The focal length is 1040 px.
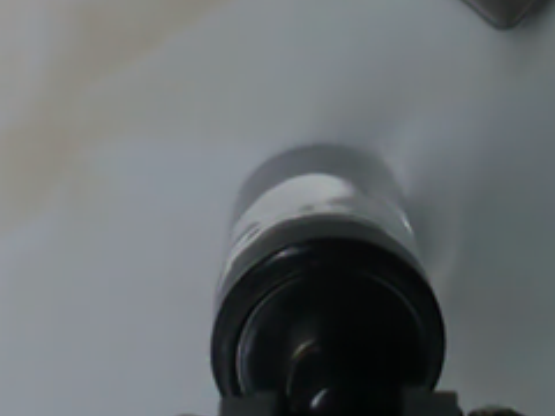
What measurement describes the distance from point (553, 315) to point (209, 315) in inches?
5.22

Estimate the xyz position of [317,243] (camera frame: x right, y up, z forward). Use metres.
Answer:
(0.010, -0.008, 0.246)

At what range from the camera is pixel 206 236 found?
39.8 cm

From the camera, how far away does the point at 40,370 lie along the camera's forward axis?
415 millimetres

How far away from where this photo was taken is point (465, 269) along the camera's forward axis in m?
0.398

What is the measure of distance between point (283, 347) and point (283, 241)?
2.6 centimetres

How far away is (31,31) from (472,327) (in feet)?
0.652

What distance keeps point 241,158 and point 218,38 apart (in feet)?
0.149

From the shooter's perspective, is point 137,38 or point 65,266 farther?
point 65,266

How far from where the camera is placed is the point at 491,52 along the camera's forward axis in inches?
14.76

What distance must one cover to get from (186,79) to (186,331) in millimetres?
98

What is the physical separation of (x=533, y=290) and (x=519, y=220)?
0.093 ft

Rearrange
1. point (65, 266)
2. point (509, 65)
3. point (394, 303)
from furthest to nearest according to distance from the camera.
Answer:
point (65, 266), point (509, 65), point (394, 303)

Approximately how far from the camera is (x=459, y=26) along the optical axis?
1.223 ft

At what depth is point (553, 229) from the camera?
15.46 inches

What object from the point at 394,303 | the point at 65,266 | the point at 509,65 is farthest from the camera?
the point at 65,266

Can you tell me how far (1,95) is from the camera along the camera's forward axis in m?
0.385

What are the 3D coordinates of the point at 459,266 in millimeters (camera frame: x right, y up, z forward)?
(69, -23, 398)

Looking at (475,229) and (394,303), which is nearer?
(394,303)

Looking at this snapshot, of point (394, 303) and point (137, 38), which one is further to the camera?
point (137, 38)

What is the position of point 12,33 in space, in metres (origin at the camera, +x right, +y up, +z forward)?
(-0.095, 0.063, 0.379)

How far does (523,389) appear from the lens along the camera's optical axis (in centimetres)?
41.1

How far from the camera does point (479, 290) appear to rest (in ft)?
1.313
